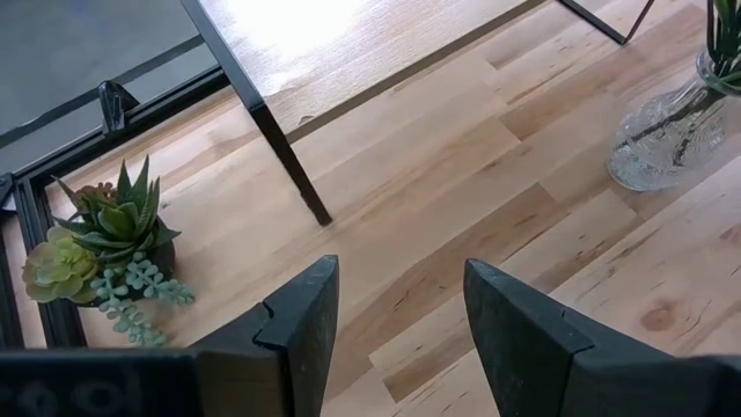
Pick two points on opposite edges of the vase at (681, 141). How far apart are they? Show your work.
Real size ≈ 7.4 cm
Edge pixels: (648, 102), (702, 166)
Apparent size = √((702 − 648)² + (166 − 102)²) = 84 px
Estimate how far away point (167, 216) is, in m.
0.400
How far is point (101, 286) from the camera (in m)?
0.299
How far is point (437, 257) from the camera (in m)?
0.352
